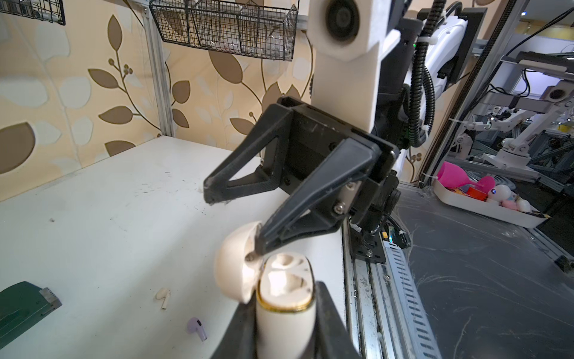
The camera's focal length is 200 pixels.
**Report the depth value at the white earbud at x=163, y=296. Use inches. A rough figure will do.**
Approximately 12 inches.

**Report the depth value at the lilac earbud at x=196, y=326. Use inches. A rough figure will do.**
Approximately 10 inches.

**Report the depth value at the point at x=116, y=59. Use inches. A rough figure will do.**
Approximately 23 inches.

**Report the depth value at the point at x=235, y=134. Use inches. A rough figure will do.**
Approximately 31 inches.

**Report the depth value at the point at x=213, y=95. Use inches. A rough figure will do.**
Approximately 29 inches.

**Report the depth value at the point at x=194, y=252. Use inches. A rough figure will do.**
Approximately 14 inches.

